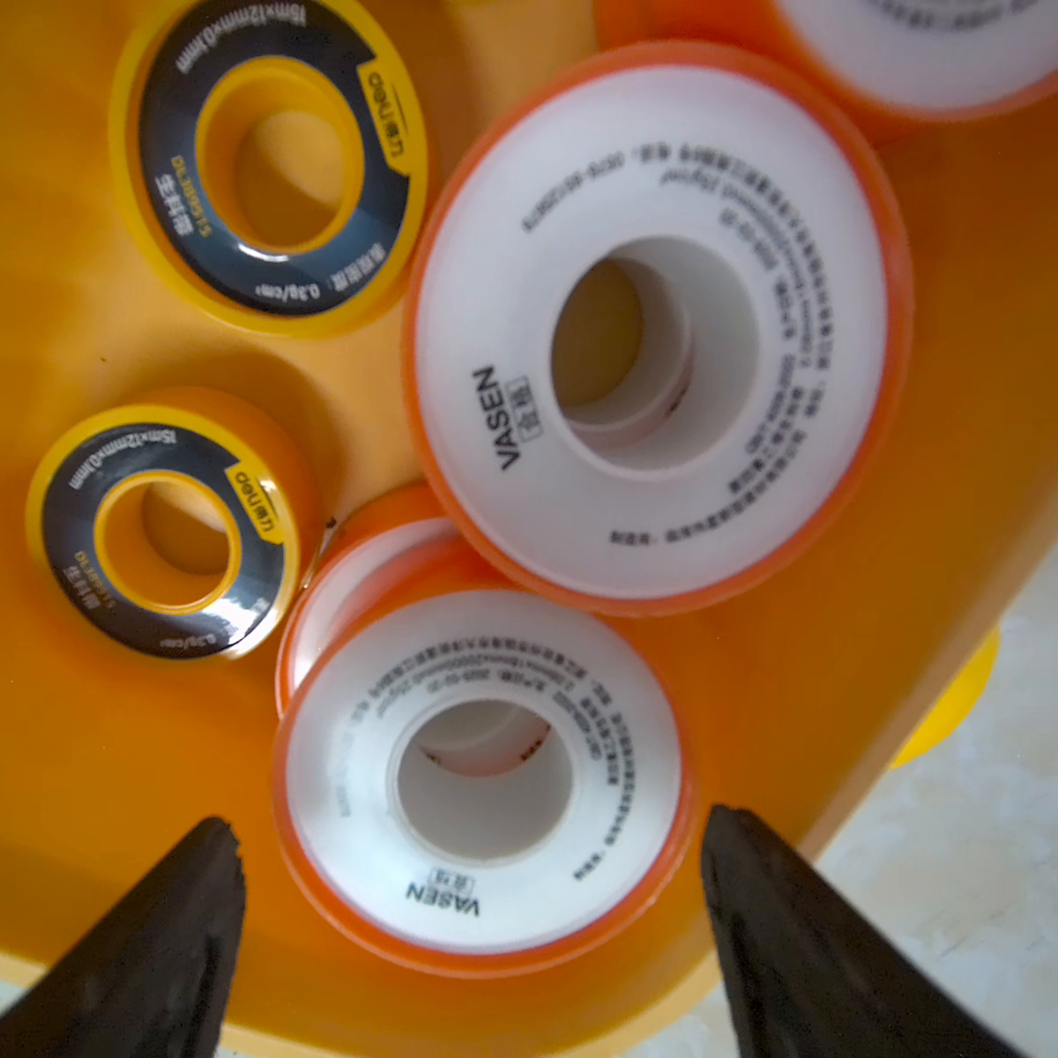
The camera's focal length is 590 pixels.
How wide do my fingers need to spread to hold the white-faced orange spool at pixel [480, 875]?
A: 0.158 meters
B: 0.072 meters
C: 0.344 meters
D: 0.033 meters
B
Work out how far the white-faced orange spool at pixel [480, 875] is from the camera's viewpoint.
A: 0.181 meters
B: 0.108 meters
B
